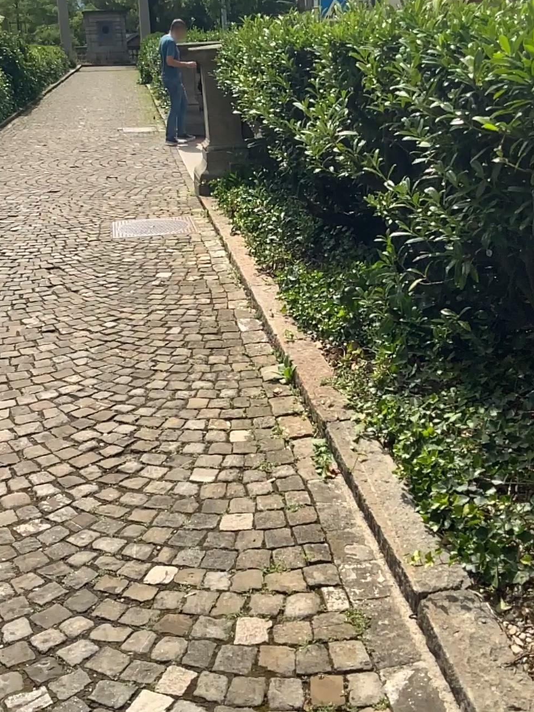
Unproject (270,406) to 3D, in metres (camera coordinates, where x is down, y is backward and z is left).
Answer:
(0.21, -3.62, -0.02)

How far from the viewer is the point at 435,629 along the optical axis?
215 centimetres

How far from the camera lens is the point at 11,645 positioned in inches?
88.1

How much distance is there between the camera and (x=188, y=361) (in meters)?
4.17

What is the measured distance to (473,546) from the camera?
2.38 metres

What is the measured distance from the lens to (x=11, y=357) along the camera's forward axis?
14.1 ft

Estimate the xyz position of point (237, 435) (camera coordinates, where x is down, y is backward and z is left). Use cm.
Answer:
(30, -338, 11)

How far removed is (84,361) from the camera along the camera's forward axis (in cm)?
421

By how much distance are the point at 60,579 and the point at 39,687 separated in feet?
1.44

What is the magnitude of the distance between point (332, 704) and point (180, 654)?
0.41 m

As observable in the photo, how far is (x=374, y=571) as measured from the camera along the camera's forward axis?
246 cm

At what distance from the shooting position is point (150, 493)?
2981 mm

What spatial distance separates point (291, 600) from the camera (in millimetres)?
2381

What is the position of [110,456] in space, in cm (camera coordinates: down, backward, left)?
(37, -326, 58)
